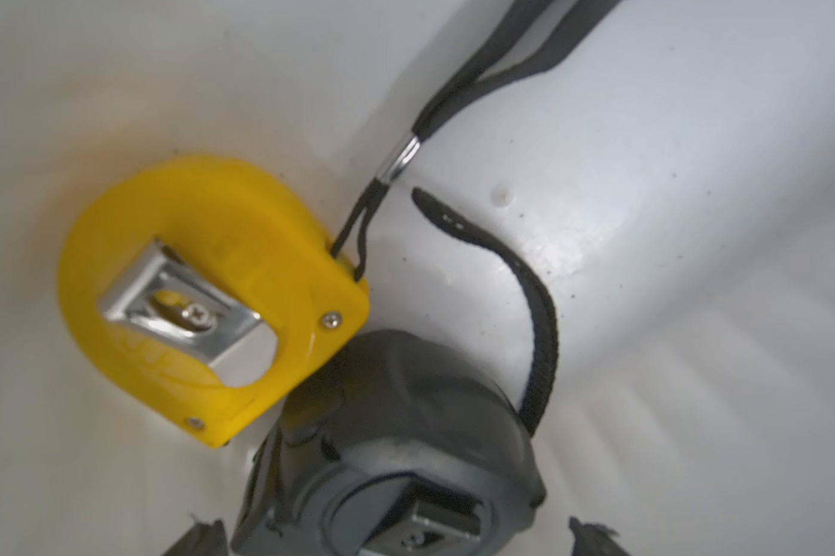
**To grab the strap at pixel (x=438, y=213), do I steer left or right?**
Right

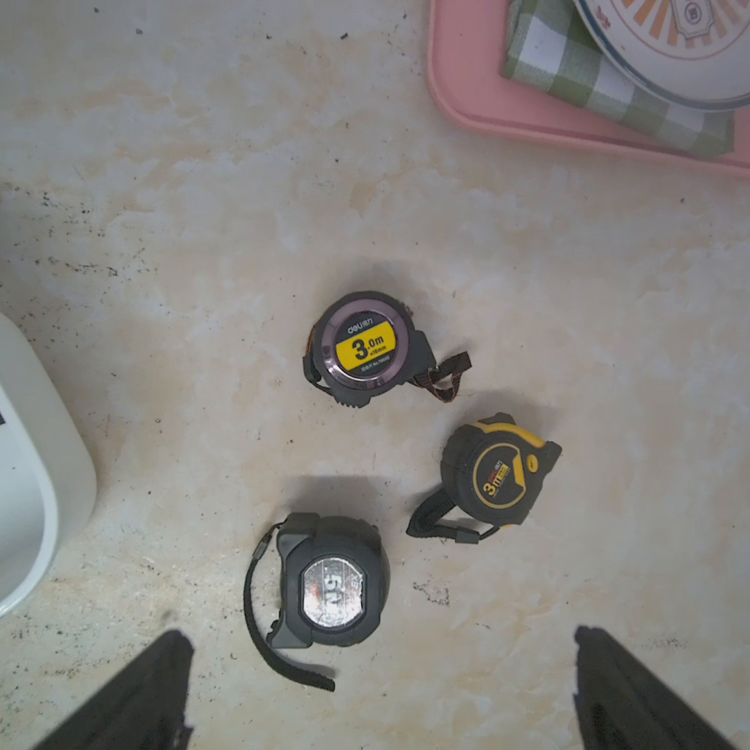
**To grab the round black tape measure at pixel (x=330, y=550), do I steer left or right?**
Left

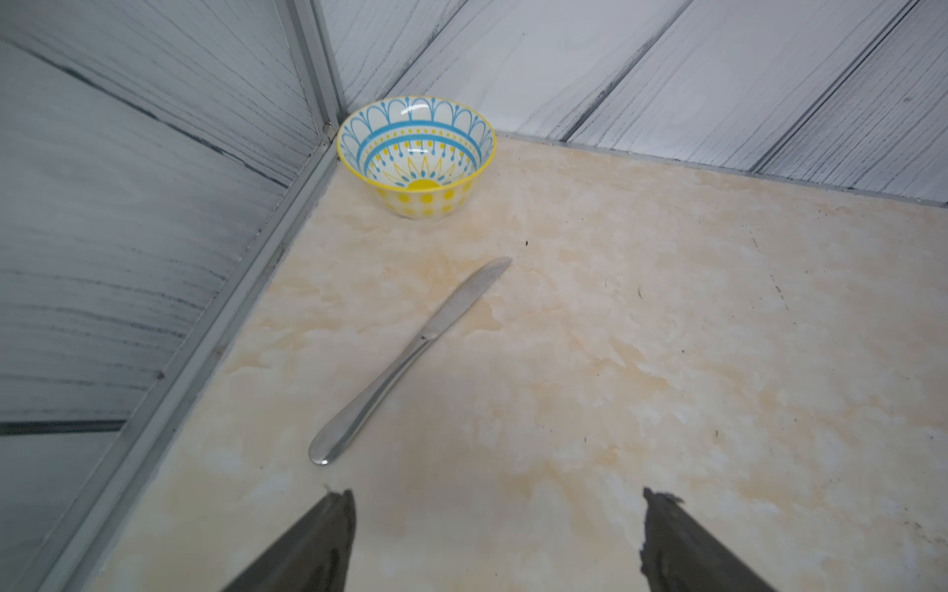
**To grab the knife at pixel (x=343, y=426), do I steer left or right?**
Left

